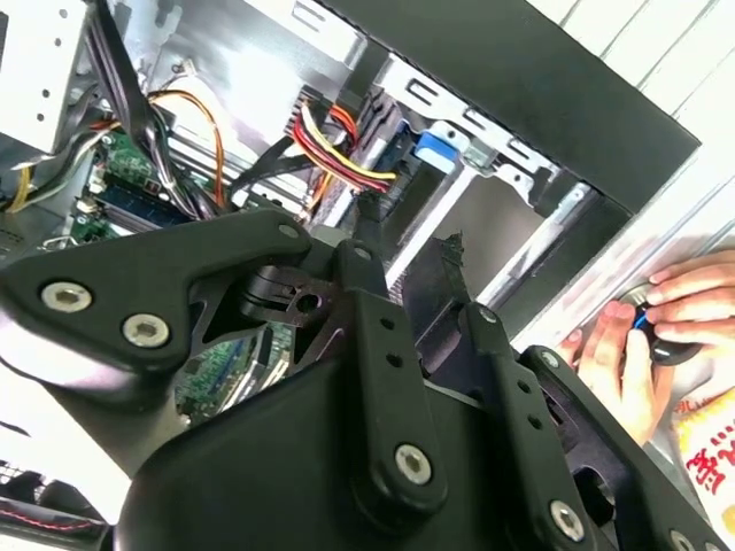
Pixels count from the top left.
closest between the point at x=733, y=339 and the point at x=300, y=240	the point at x=300, y=240
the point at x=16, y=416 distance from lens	0.067 meters
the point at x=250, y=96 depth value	0.323 meters
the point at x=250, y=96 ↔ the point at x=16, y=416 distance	0.297 meters
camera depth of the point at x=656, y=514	0.079 meters
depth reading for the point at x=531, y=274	0.204 meters
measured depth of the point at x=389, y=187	0.194 meters
